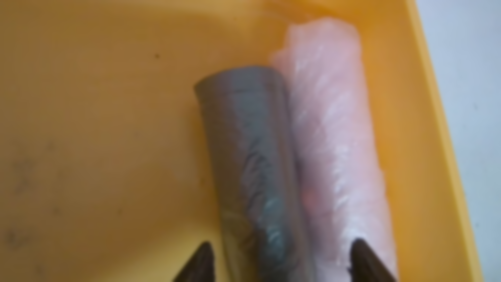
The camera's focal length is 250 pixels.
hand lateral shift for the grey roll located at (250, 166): 1.3 cm left
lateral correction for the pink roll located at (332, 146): right
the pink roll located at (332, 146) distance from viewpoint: 12.8 cm
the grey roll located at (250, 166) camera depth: 11.0 cm
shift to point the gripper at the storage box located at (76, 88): 9.7 cm left; 4.5 cm up
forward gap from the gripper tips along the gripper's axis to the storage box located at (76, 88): 4.9 cm
